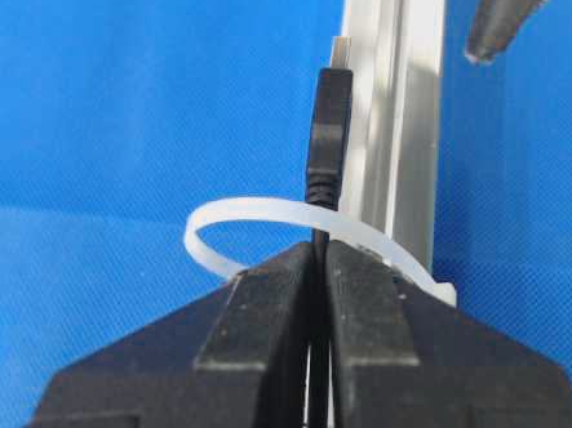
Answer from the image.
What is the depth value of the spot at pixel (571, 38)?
27.0cm.
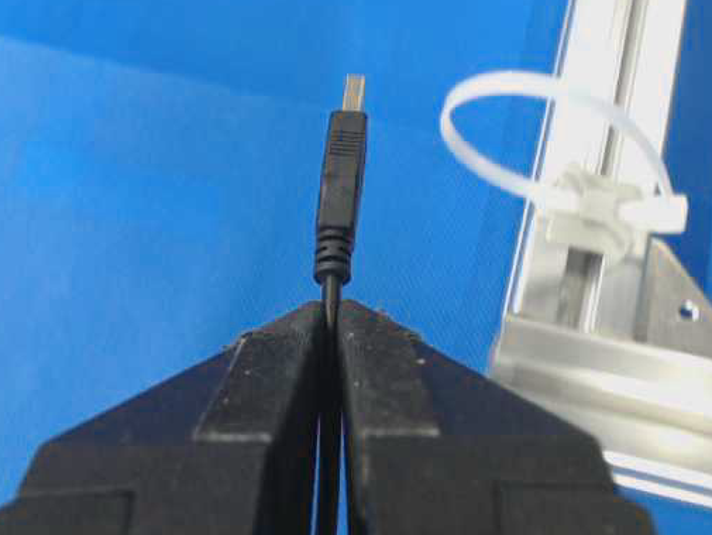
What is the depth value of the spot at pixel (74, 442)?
9.0cm.
